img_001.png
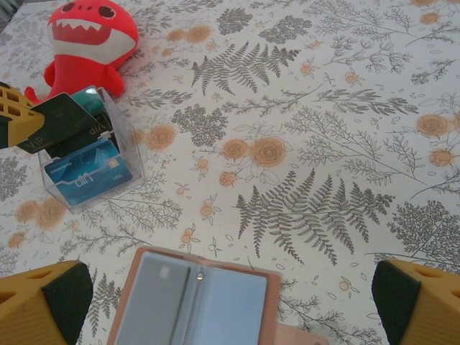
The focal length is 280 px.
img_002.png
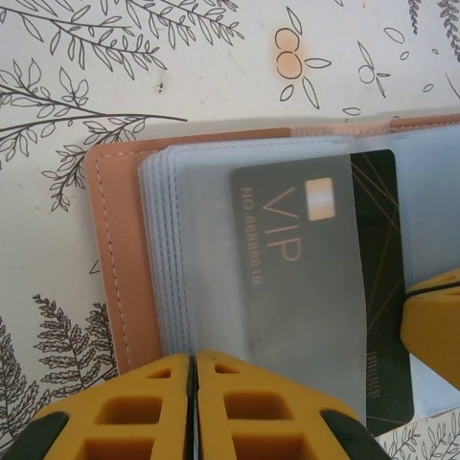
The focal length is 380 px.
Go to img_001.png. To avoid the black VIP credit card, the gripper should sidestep right.
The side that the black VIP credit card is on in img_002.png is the right.
